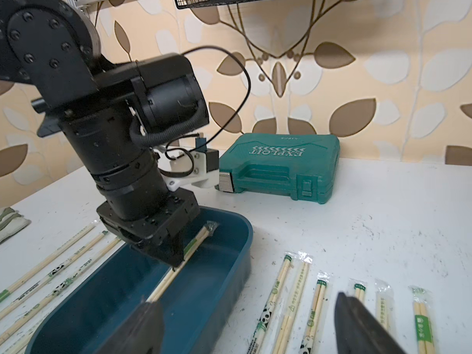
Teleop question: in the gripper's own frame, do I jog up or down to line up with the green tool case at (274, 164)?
down
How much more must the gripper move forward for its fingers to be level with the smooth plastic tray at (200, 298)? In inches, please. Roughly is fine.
7
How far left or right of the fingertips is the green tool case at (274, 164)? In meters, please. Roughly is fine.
right 0.06
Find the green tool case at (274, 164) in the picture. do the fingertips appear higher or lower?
lower
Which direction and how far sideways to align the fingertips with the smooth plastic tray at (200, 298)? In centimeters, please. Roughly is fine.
left 6
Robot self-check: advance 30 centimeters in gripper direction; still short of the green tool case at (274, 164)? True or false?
true
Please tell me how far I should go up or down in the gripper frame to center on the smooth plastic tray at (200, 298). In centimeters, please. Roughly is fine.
down 21
